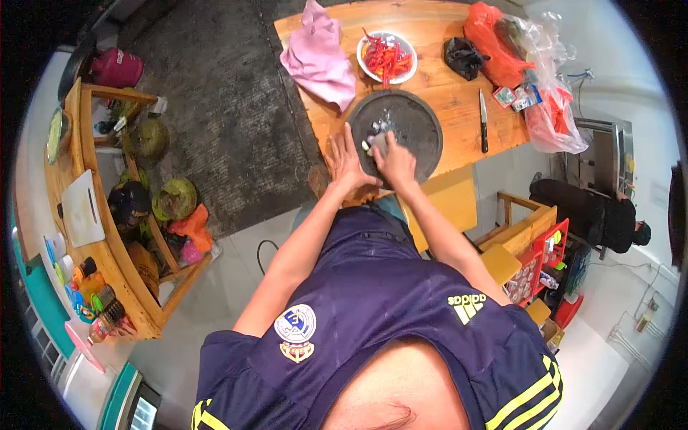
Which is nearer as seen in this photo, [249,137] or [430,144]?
[430,144]

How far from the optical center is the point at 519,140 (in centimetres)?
61.2

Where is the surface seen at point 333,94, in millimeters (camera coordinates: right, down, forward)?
(-37, -293, 473)

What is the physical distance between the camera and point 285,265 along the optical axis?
0.325m

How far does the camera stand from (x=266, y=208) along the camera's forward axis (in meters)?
1.262

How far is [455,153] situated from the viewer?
593 mm

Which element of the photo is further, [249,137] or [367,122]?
[249,137]

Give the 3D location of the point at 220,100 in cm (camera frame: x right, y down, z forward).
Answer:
(-76.2, -68.7, 101.2)

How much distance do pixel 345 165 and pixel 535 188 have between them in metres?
2.105

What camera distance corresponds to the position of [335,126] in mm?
520

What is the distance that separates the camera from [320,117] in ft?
1.668

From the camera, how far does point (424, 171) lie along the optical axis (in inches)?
21.52

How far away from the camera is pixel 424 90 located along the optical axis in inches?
20.37

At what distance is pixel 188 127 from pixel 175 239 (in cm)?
70.5

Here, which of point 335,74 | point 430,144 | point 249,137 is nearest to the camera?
point 335,74

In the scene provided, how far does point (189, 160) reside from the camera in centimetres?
105.6

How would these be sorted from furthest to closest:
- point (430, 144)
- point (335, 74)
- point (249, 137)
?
point (249, 137)
point (430, 144)
point (335, 74)

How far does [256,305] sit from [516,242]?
4.232 ft

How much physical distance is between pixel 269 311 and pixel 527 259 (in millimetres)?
1326

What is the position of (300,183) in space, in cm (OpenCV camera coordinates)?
(-28.1, -19.2, 125.3)

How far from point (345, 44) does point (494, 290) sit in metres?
0.636

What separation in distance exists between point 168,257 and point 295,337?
1.297 meters
